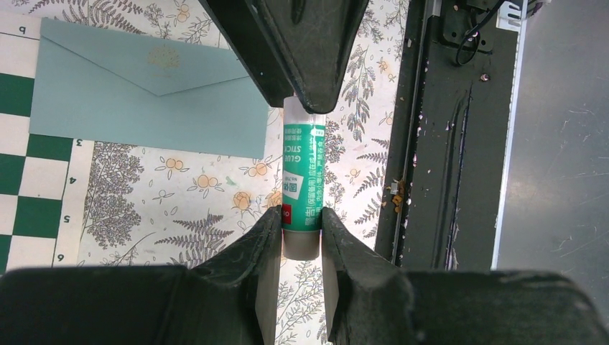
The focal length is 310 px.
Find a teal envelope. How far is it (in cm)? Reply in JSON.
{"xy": [132, 89], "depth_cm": 30.4}
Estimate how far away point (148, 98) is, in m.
0.307
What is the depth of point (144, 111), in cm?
30.6
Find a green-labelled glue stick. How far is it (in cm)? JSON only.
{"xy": [303, 123], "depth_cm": 13.2}
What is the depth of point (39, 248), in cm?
28.8
